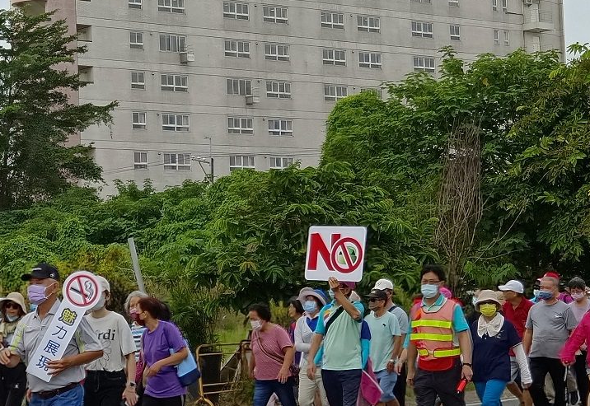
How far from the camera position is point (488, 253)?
3222cm

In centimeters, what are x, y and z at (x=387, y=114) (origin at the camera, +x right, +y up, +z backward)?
(250, 240, -3753)

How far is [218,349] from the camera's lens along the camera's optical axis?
2416cm

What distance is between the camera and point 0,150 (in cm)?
5929

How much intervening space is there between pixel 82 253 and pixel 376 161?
8.26m

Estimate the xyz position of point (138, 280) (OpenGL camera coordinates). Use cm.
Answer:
(-235, -117, -2063)

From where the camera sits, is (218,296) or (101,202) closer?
(218,296)

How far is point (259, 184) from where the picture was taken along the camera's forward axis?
23527 mm

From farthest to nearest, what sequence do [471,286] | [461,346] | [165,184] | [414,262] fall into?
[165,184] > [471,286] > [414,262] > [461,346]

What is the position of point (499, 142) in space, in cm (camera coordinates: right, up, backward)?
(512, 152, -3497)

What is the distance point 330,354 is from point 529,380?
269 centimetres

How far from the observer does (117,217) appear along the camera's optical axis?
5212cm

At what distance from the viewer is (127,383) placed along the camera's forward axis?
12.1m

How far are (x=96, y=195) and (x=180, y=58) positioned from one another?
2039cm

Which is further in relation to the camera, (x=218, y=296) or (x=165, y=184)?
(x=165, y=184)

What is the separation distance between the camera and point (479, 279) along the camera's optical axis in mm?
30747

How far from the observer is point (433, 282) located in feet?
44.8

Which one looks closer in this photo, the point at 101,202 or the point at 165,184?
the point at 101,202

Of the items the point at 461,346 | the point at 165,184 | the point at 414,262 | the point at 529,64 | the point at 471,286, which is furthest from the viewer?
the point at 165,184

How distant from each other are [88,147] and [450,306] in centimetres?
5266

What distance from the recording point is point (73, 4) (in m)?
72.7

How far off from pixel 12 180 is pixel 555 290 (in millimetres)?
46388

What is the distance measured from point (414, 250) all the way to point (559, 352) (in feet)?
27.1
